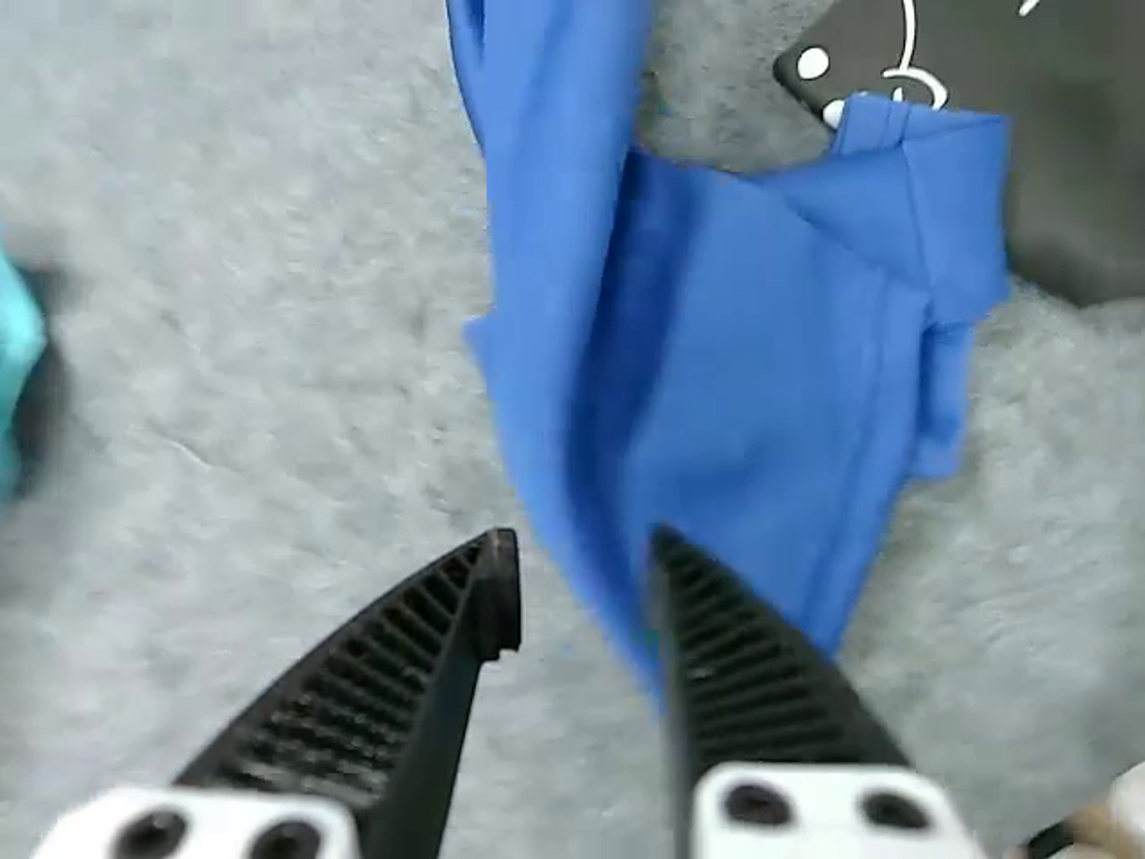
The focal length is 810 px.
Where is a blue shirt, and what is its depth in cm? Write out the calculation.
Position in the image: (752, 358)
Edge pixels: (474, 351), (970, 351)
Size in the image = 970 - 474 = 496 px
Physical size ~ 16.0 cm
Distance = focal length * physical size / size in the image = 810 * 16.0 / 496 = 26.1 cm
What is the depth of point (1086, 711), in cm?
24.4
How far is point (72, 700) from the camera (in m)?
0.254
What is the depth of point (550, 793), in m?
0.243
